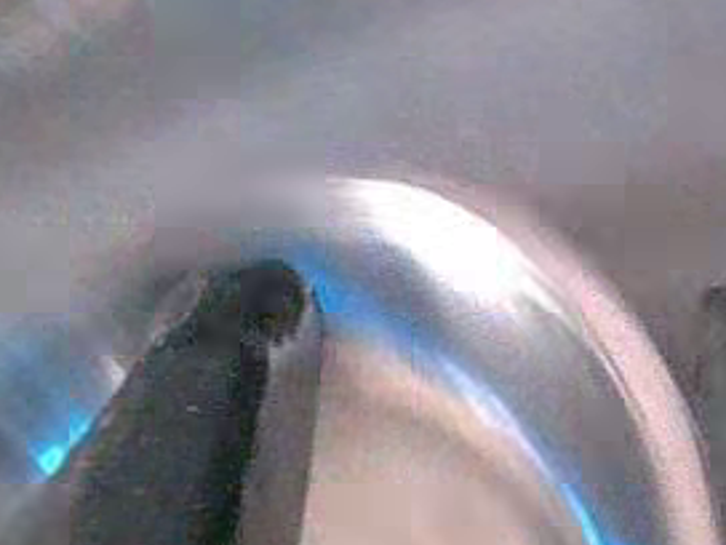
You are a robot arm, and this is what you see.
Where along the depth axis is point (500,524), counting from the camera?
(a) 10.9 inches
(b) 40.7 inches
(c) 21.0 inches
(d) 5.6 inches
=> (d) 5.6 inches
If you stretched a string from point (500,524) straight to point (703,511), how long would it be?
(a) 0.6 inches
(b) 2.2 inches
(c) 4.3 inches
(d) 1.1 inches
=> (d) 1.1 inches
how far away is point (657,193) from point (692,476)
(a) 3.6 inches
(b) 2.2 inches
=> (b) 2.2 inches
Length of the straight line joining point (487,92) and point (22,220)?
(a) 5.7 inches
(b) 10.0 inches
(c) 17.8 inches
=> (a) 5.7 inches
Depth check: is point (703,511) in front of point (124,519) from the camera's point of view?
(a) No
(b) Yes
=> (a) No
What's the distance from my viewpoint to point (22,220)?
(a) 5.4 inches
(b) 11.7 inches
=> (b) 11.7 inches
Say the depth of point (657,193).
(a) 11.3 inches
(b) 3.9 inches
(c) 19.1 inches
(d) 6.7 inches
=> (d) 6.7 inches
